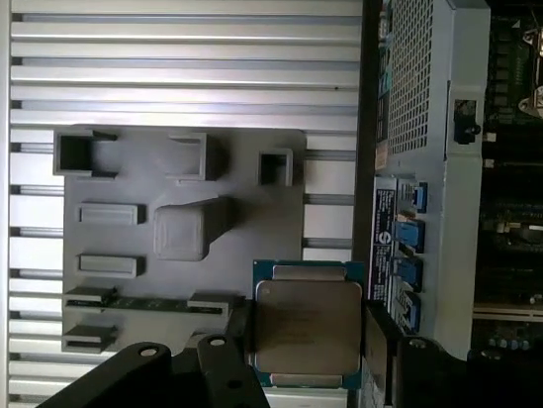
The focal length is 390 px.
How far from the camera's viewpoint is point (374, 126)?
323 millimetres

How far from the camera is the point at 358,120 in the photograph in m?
0.33

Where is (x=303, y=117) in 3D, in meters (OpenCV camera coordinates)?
(0.028, -0.077, 0.346)

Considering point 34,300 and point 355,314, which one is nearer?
point 355,314

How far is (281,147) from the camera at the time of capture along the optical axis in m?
0.34

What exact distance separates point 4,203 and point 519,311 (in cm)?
46.4

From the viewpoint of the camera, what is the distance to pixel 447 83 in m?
0.17

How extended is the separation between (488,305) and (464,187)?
191 millimetres

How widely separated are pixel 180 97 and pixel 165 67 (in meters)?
0.03

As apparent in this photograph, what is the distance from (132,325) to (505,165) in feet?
1.16

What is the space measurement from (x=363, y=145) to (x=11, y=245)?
33.9 centimetres

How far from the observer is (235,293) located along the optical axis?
0.35m

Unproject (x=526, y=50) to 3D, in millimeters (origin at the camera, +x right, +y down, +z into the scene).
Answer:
(209, -126, 310)

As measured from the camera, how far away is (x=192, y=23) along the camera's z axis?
13.70 inches

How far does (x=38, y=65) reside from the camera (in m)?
0.36

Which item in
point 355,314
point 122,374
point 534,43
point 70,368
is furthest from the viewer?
point 70,368

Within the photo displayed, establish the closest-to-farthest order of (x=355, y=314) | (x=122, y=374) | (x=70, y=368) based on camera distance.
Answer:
(x=122, y=374)
(x=355, y=314)
(x=70, y=368)

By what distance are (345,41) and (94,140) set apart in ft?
0.78

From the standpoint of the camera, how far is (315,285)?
0.515 feet

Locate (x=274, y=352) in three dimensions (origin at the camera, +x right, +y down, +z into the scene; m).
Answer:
(0.001, 0.060, 0.159)

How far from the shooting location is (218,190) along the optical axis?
34.9cm

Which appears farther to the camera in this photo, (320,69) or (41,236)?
(41,236)

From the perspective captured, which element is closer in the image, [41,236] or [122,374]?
[122,374]
